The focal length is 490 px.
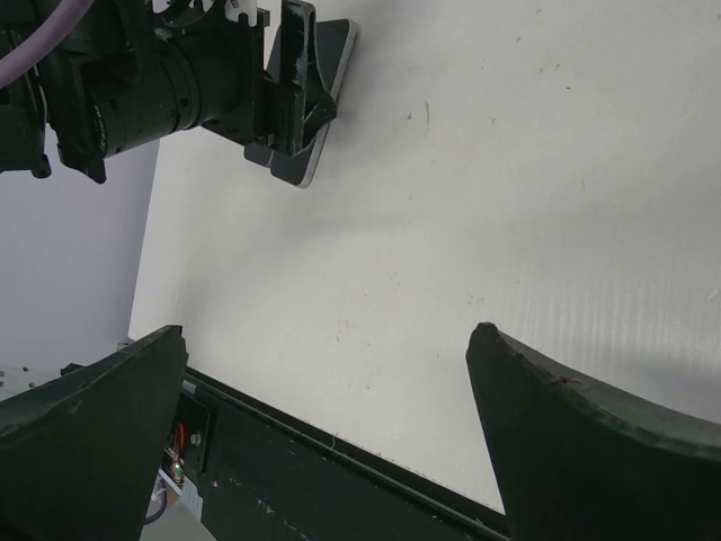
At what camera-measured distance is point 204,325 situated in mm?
557

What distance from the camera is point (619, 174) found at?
22.9cm

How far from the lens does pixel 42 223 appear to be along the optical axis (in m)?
0.734

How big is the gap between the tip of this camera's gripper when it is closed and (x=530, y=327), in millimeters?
140

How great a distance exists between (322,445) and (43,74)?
0.961ft

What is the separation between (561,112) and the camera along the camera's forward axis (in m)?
0.256

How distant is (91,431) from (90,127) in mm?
213

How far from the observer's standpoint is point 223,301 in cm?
52.9

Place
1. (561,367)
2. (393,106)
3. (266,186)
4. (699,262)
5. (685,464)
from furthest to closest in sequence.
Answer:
(266,186) → (393,106) → (699,262) → (561,367) → (685,464)

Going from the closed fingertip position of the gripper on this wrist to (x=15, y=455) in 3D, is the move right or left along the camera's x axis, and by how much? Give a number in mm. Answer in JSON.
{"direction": "left", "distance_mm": 39}

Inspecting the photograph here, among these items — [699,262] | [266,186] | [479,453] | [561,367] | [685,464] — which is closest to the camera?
[685,464]

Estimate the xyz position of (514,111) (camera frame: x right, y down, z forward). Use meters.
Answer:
(0.086, -0.090, 0.278)

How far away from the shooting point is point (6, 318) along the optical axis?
0.711 m

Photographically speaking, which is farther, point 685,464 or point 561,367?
point 561,367

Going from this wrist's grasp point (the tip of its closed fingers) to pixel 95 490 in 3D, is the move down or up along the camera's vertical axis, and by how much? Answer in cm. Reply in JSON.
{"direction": "down", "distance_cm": 2.3}

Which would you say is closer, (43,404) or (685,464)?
(685,464)

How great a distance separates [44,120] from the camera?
24.1 centimetres

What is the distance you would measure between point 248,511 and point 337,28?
42.5cm

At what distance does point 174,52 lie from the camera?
265mm

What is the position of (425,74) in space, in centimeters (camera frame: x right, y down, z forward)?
(4.4, -13.4, 33.8)

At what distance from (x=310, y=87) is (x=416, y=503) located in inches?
11.11

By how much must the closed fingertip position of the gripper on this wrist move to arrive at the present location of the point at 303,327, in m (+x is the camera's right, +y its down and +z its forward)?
(-0.038, 0.028, 0.255)

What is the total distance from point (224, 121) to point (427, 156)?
5.50 inches

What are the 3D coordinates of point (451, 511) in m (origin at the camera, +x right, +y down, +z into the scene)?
(0.050, 0.133, 0.270)

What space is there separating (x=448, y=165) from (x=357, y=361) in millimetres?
148

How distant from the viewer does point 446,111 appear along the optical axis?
318 millimetres

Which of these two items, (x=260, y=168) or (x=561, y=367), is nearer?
(x=561, y=367)
